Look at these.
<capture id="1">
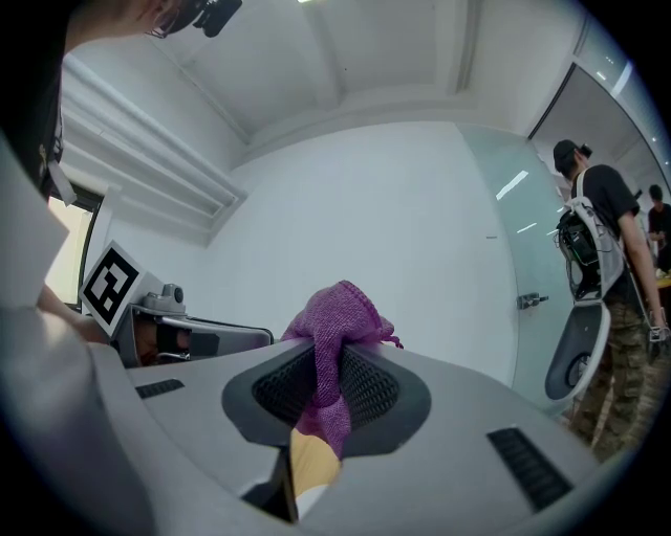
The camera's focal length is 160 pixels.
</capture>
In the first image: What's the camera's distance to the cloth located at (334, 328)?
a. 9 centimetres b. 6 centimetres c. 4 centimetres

a

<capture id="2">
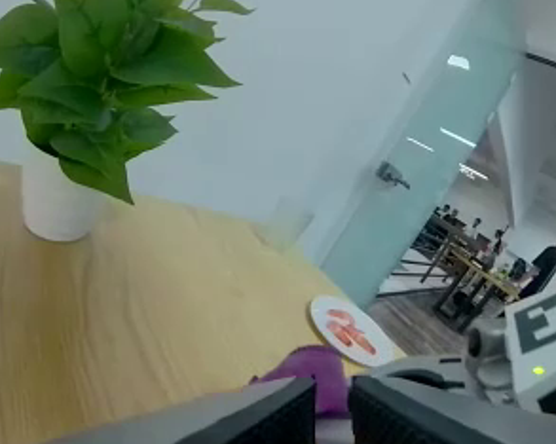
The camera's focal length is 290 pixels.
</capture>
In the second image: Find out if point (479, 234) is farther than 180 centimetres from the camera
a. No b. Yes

b

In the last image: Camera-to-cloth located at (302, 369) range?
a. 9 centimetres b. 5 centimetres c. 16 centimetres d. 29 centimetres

c

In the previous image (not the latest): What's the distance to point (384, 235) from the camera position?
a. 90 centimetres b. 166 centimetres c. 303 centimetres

a

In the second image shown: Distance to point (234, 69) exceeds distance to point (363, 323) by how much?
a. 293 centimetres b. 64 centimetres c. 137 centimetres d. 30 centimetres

d

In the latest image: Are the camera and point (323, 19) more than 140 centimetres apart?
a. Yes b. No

b

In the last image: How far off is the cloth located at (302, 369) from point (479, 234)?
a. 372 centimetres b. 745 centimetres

a

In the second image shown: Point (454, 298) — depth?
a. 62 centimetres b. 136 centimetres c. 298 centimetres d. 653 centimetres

c

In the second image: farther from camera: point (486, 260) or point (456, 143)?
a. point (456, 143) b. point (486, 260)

b

